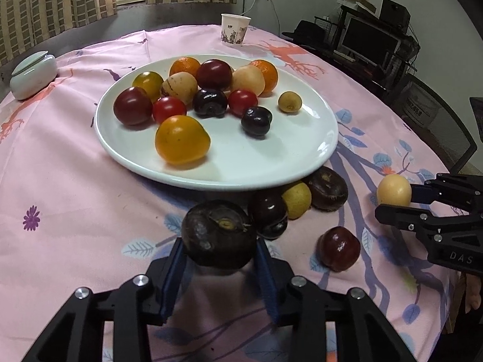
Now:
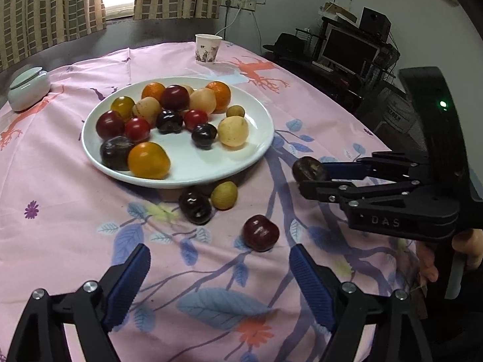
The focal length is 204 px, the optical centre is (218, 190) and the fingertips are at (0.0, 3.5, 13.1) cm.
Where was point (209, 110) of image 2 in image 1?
[257, 91]
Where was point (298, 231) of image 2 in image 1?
[369, 242]
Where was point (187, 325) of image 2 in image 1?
out of view
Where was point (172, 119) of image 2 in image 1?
[214, 99]
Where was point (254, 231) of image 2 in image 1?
[337, 248]
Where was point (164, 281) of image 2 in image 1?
[227, 323]
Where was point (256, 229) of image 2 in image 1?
[339, 244]
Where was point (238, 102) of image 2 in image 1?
[286, 86]
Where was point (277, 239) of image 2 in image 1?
[358, 256]
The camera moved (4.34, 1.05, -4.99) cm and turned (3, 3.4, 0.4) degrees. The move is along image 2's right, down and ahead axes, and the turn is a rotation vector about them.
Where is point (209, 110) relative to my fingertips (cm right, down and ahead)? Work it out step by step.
In image 1: (257, 91)
Lens distortion: too large to triangulate
Estimated depth: about 26.5 cm
Right of the camera: about -1.3 cm
Down from the camera: about -11.1 cm
From the fingertips = (right, down, depth) - fingertips = (-1.3, -11.1, 26.5) - (0.0, 3.5, 13.1) = (-1.3, -14.6, 13.4) cm
Between the fingers? no
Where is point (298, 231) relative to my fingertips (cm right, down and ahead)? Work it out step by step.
In image 1: (369, 242)
Lens distortion: too large to triangulate
Estimated depth: about 19.3 cm
Right of the camera: about 8.1 cm
Down from the camera: about 4.2 cm
From the fingertips = (right, down, depth) - fingertips = (8.1, 4.2, 19.3) - (0.0, 3.5, 13.1) = (8.1, 0.7, 6.2) cm
Between the fingers? no
